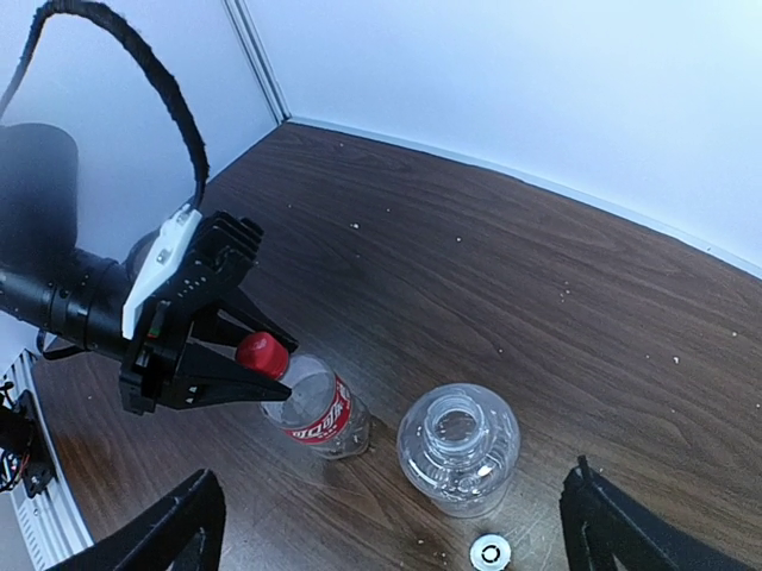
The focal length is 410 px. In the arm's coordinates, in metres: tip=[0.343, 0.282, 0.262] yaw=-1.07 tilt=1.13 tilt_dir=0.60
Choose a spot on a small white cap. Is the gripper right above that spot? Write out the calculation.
Small white cap: pixel (491, 550)
Spot straight below the gripper: (460, 544)
Offset right in the picture ≈ 0.024 m
Offset up in the picture ≈ -0.008 m
Picture right, in the arm's axes = (cos(yaw), sin(yaw)) = (cos(-1.07), sin(-1.07)) = (0.480, -0.877)
Picture up, in the arm's axes = (-sin(yaw), cos(yaw)) = (0.877, 0.480)
Move = offset right · picture right + offset up · picture up = 0.024 · (0.480, -0.877) + (-0.008) · (0.877, 0.480) = (0.005, -0.025) m
New position = tip + move = (0.343, 0.282) + (0.005, -0.025) = (0.348, 0.257) m
Length of the move = √(0.005² + (-0.025)²) = 0.025 m
Lined up (within 0.02 m)? 0.025 ≥ 0.02, so no
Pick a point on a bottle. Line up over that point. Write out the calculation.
Bottle: pixel (458, 440)
Spot straight below the gripper: (460, 544)
Offset right in the picture ≈ 0.013 m
Offset up in the picture ≈ 0.042 m
Picture right, in the arm's axes = (cos(yaw), sin(yaw)) = (cos(-1.07), sin(-1.07)) = (0.480, -0.877)
Picture up, in the arm's axes = (-sin(yaw), cos(yaw)) = (0.877, 0.480)
Move = offset right · picture right + offset up · picture up = 0.013 · (0.480, -0.877) + 0.042 · (0.877, 0.480) = (0.043, 0.009) m
New position = tip + move = (0.343, 0.282) + (0.043, 0.009) = (0.386, 0.291) m
Length of the move = √(0.043² + 0.009²) = 0.044 m
Lined up to begin with (within 0.02 m)? 0.044 ≥ 0.02, so no
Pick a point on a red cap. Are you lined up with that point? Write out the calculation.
Red cap: pixel (260, 351)
Spot straight below the gripper: (460, 544)
Offset right in the picture ≈ -0.101 m
Offset up in the picture ≈ 0.105 m
Picture right, in the arm's axes = (cos(yaw), sin(yaw)) = (cos(-1.07), sin(-1.07)) = (0.480, -0.877)
Picture up, in the arm's axes = (-sin(yaw), cos(yaw)) = (0.877, 0.480)
Move = offset right · picture right + offset up · picture up = -0.101 · (0.480, -0.877) + 0.105 · (0.877, 0.480) = (0.044, 0.139) m
New position = tip + move = (0.343, 0.282) + (0.044, 0.139) = (0.387, 0.421) m
Length of the move = √(0.044² + 0.139²) = 0.146 m
Lined up (within 0.02 m)? 0.146 ≥ 0.02, so no
